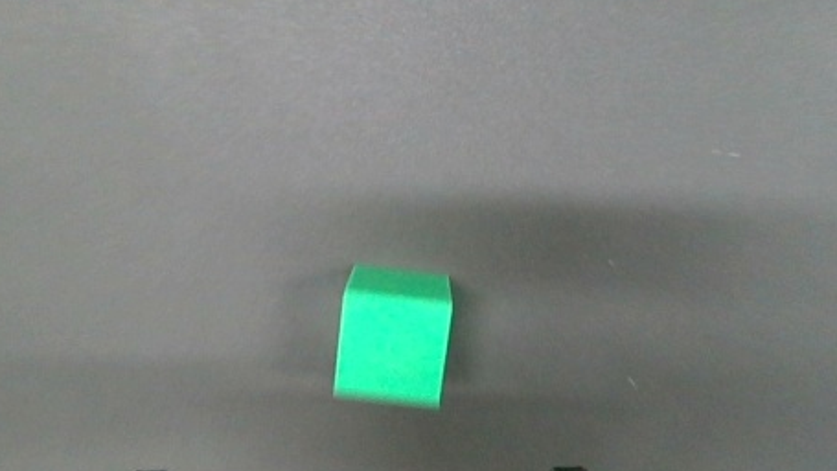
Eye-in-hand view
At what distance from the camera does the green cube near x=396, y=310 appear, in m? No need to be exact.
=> About 0.22 meters from the camera.
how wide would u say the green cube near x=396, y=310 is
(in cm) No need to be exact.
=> Maybe 3 centimeters.
